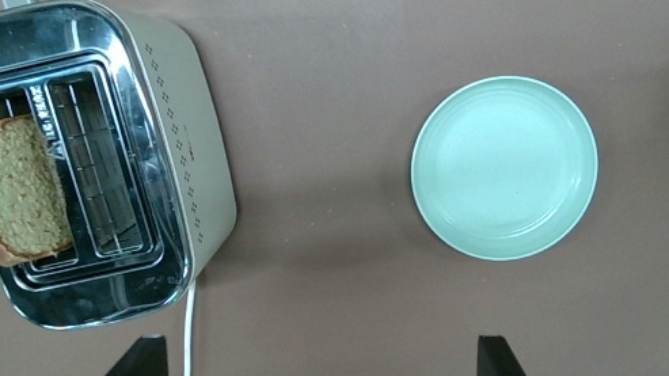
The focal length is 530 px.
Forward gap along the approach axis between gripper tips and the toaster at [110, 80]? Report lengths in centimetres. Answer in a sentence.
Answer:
The forward offset of the toaster at [110, 80] from the gripper's fingertips along the approach axis is 22.7 cm.
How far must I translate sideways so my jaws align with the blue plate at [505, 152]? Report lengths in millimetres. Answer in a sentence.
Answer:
For the fingers to line up with the blue plate at [505, 152], the hand should shift 170 mm to the right.
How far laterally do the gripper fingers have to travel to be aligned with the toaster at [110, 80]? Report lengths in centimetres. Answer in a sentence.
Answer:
The lateral shift required before the jaws line up with the toaster at [110, 80] is 17.0 cm to the left.
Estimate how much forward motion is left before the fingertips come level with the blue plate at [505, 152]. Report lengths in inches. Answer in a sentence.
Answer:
To be level with the blue plate at [505, 152], the gripper must still advance 16.1 in.
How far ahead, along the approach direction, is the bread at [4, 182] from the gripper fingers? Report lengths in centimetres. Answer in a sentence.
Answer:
Projected onto the approach axis, the distance from the fingertips to the bread at [4, 182] comes to 20.9 cm.
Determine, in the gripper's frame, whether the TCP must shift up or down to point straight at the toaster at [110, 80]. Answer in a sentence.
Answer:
In gripper coordinates, the vertical direction toward the toaster at [110, 80] is up.
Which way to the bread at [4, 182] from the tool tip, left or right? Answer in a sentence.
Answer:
Aligning the TCP with the bread at [4, 182] requires a shift to the left.
